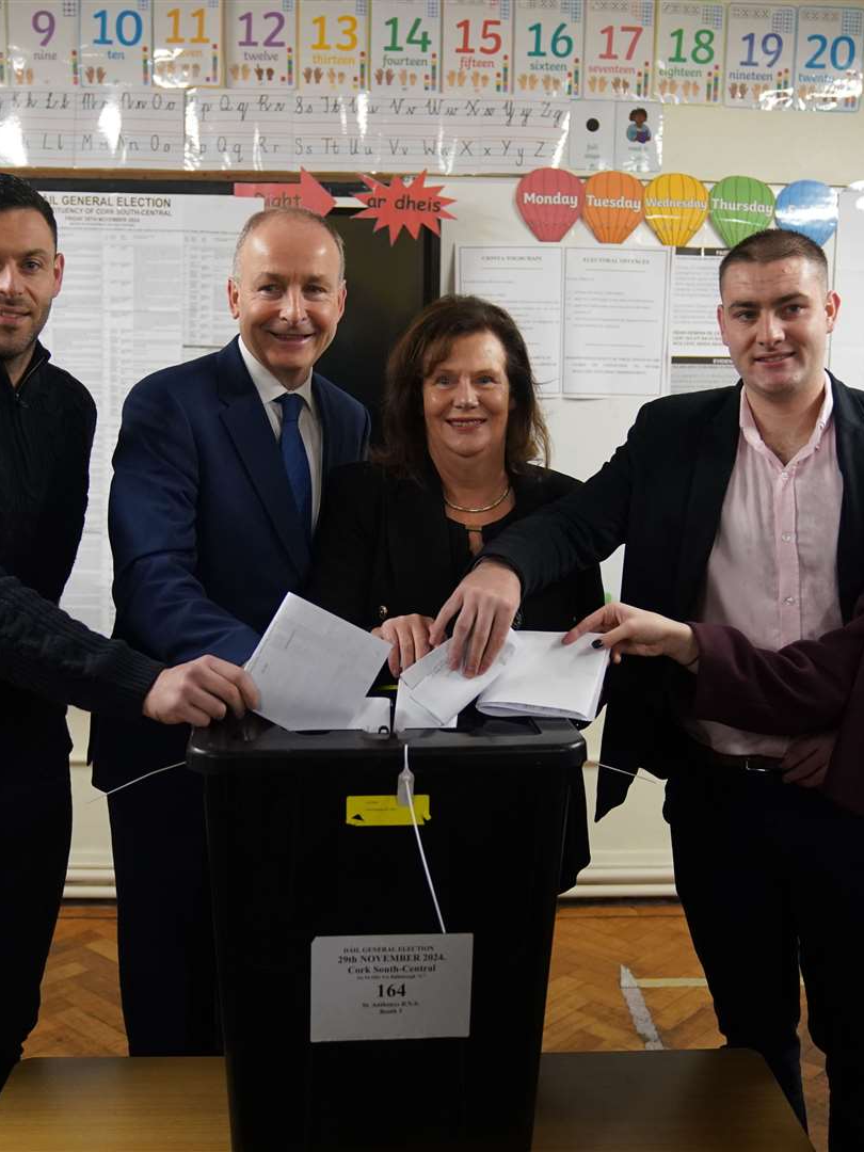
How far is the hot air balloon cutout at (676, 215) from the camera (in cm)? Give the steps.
Edge pixels: (674, 172), (674, 248)
Physical span ≈ 19.8 cm
Span in the image = 248 − 172 = 76 px
Focal length ≈ 1140 px
Distance = focal length × physical span ÷ span in the image = 1140 × 19.8 ÷ 76 = 297.0 cm
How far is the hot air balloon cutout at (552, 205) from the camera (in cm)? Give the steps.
Edge pixels: (548, 167), (548, 243)
Physical span ≈ 19.3 cm
Span in the image = 243 − 167 = 76 px
Distance = focal length × physical span ÷ span in the image = 1140 × 19.3 ÷ 76 = 289.5 cm
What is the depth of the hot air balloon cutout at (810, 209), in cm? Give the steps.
Edge pixels: (815, 180), (815, 243)
Physical span ≈ 16.5 cm
Span in the image = 243 − 180 = 63 px
Distance = focal length × physical span ÷ span in the image = 1140 × 16.5 ÷ 63 = 298.6 cm
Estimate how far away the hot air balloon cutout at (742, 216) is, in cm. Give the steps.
Edge pixels: (728, 176), (728, 248)
Physical span ≈ 18.8 cm
Span in the image = 248 − 176 = 72 px
Distance = focal length × physical span ÷ span in the image = 1140 × 18.8 ÷ 72 = 297.7 cm
